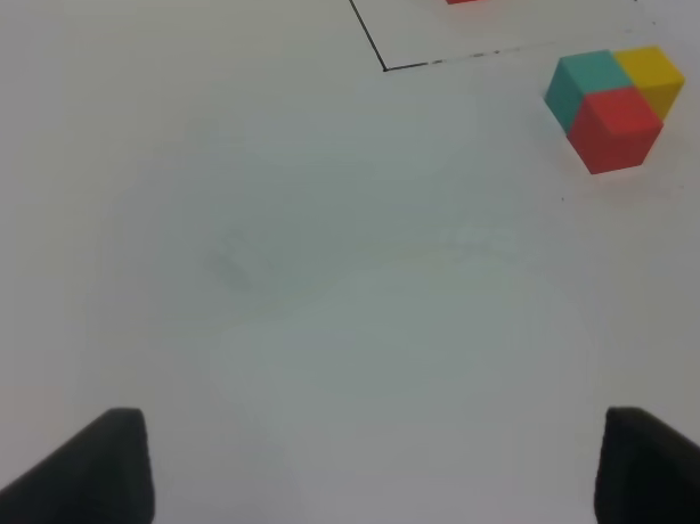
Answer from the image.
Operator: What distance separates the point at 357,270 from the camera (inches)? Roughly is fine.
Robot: roughly 15 in
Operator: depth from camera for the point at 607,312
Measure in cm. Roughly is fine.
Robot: roughly 37 cm
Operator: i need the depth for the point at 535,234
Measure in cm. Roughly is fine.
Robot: roughly 40 cm
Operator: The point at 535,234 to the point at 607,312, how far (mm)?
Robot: roughly 59 mm
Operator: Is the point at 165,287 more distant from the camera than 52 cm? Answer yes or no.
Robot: no
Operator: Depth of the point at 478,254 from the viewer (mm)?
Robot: roughly 388 mm
